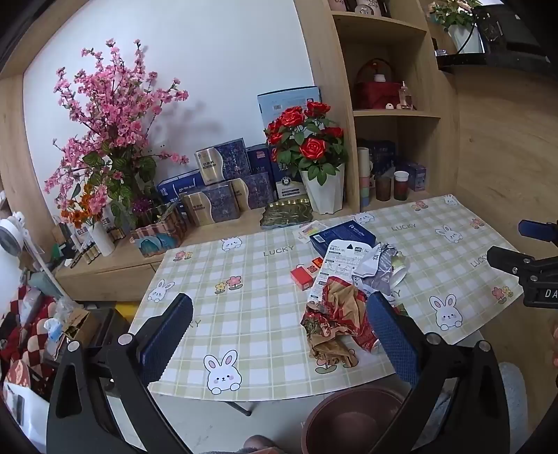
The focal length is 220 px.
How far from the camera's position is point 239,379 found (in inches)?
12.70

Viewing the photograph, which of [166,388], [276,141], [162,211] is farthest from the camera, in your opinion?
[162,211]

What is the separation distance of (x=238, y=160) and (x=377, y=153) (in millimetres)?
663

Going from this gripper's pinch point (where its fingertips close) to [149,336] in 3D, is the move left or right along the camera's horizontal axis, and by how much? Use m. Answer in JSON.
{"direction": "left", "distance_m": 0.052}

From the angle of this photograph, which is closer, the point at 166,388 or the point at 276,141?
the point at 166,388

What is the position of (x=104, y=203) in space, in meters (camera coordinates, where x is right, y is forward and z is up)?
(-0.626, 0.586, 0.103)

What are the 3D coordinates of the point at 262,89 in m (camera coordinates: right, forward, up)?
(-0.072, 0.832, 0.657)

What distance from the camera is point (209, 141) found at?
948mm

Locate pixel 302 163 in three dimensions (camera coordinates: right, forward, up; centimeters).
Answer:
(8.0, 66.6, 22.2)

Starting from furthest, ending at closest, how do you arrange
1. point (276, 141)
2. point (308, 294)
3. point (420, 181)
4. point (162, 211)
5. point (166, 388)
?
point (162, 211)
point (420, 181)
point (276, 141)
point (308, 294)
point (166, 388)

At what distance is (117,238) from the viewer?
1.063 metres

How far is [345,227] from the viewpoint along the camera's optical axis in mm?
599

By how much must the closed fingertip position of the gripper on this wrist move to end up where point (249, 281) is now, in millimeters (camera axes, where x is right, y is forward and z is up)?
(-73, 420, -94)

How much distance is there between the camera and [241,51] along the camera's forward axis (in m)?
0.719

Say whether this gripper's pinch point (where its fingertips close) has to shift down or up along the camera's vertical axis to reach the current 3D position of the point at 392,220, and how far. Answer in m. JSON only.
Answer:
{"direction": "up", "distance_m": 0.075}

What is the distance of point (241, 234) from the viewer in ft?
2.700

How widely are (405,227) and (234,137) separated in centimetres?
83.3

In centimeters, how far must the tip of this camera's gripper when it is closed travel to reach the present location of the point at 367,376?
30.2

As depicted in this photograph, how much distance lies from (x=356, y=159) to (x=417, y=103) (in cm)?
47.5

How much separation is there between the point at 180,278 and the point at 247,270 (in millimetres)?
223

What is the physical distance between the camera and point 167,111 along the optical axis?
0.844 meters

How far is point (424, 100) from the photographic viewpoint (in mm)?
617

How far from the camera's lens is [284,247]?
64.3cm

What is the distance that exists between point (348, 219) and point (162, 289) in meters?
0.649

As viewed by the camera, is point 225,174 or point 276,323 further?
point 225,174

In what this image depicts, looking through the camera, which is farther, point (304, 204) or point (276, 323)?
point (304, 204)

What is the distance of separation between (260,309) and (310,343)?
0.161m
